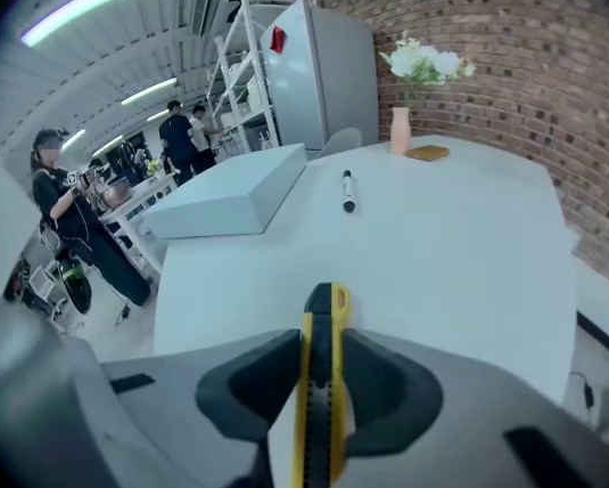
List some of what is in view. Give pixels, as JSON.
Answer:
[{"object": "yellow-and-black utility knife", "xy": [313, 405]}]

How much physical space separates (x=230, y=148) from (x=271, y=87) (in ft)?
6.149

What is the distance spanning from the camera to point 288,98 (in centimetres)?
89.4

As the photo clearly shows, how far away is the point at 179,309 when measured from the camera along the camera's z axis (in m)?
0.157

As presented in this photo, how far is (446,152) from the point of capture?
1.207 ft

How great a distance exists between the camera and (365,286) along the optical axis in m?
0.136

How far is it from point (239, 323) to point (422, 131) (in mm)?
1340

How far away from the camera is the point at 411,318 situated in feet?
0.345

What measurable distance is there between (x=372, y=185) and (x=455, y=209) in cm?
14.5

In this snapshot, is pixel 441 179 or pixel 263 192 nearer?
pixel 263 192

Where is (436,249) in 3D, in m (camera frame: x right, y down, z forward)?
(0.134, 0.006, 0.146)

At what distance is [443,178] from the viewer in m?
0.267

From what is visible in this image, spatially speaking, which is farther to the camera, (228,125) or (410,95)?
(228,125)

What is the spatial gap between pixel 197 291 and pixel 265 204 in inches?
5.41

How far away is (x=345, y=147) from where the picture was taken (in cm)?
76.7

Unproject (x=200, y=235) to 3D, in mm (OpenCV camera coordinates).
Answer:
(-165, -13, 255)

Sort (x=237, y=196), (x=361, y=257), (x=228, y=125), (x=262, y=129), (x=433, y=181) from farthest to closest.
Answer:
(x=228, y=125)
(x=262, y=129)
(x=433, y=181)
(x=237, y=196)
(x=361, y=257)

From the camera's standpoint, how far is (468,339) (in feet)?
0.259
